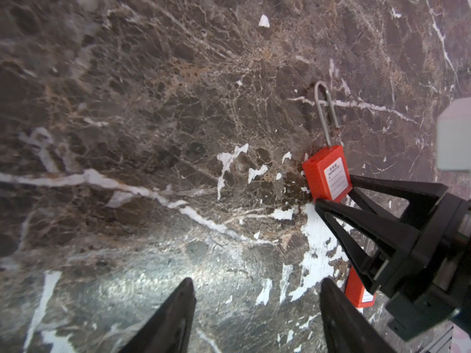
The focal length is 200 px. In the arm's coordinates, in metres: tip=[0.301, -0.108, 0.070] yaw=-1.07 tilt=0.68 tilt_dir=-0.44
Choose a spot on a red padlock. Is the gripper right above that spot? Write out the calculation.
Red padlock: at (325, 168)
Spot straight below the gripper: (207, 243)
Error right in the picture: about 0.101 m
Error up in the picture: about 0.049 m
Picture right, in the arm's axes = (cos(yaw), sin(yaw)) = (cos(-1.07), sin(-1.07)) = (0.480, -0.877)
Picture up, in the arm's axes = (-sin(yaw), cos(yaw)) = (0.877, 0.480)
Move = error right * picture right + error up * picture up = 0.101 * (0.480, -0.877) + 0.049 * (0.877, 0.480) = (0.091, -0.065) m
New position = tip + move = (0.301, -0.108) + (0.091, -0.065) = (0.392, -0.173) m
Length of the move = sqrt(0.091^2 + (-0.065)^2) = 0.112 m
Lined up (within 0.02 m)? 0.112 >= 0.02, so no
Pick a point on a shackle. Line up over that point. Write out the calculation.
Shackle: at (319, 83)
Spot straight below the gripper: (207, 243)
Error right in the picture: about 0.112 m
Error up in the picture: about 0.125 m
Picture right, in the arm's axes = (cos(yaw), sin(yaw)) = (cos(-1.07), sin(-1.07)) = (0.480, -0.877)
Picture up, in the arm's axes = (-sin(yaw), cos(yaw)) = (0.877, 0.480)
Move = error right * picture right + error up * picture up = 0.112 * (0.480, -0.877) + 0.125 * (0.877, 0.480) = (0.163, -0.038) m
New position = tip + move = (0.301, -0.108) + (0.163, -0.038) = (0.464, -0.146) m
Length of the move = sqrt(0.163^2 + (-0.038)^2) = 0.167 m
Already lined up (within 0.02 m)? 0.167 >= 0.02, so no
